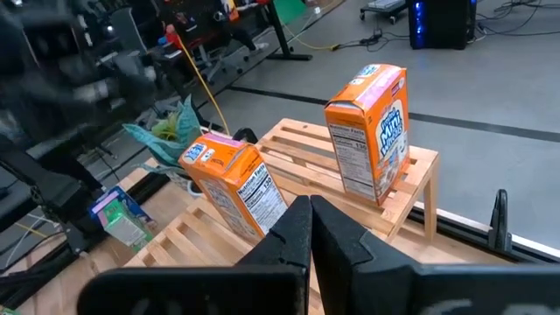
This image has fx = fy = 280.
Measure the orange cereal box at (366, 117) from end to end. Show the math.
Physical size ≈ 13.0 cm
Edges: (364, 68), (371, 199)
Apparent size = √((371 − 364)² + (199 − 68)²) = 131 px
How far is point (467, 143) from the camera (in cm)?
158.0
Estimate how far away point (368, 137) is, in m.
0.24
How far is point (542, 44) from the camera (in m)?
2.03
